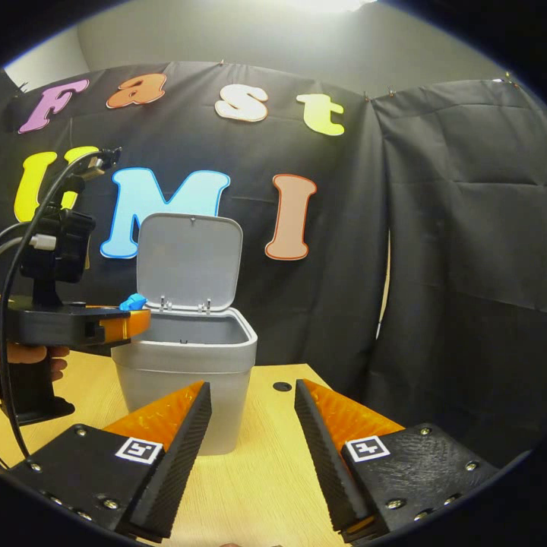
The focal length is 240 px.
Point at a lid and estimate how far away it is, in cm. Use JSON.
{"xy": [191, 244], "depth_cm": 42.6}
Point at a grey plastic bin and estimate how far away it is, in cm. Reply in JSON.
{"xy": [187, 298], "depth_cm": 45.5}
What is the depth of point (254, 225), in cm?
68.4
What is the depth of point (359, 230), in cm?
74.9
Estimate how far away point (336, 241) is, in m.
0.770
